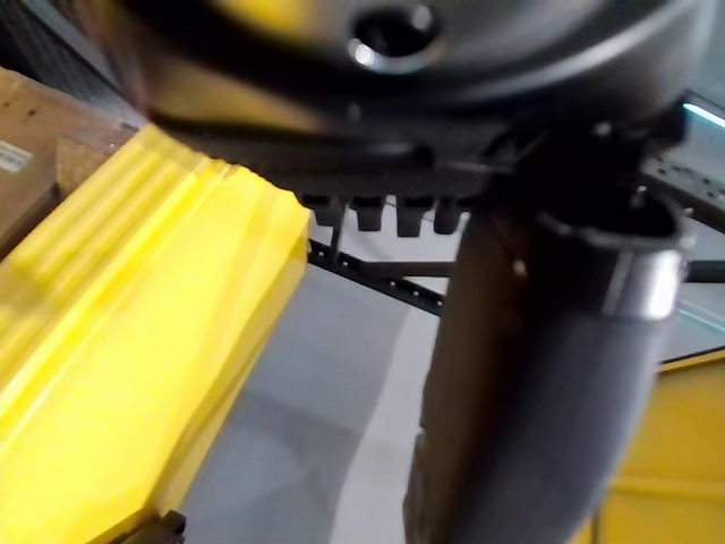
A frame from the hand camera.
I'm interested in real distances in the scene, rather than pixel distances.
- point x=443, y=377–point x=434, y=435 distance: 1.3 centimeters.
- camera-to-point x=108, y=325 distance: 18.3 centimeters.
- distance between point x=47, y=195 and point x=62, y=105: 13.4 centimeters.
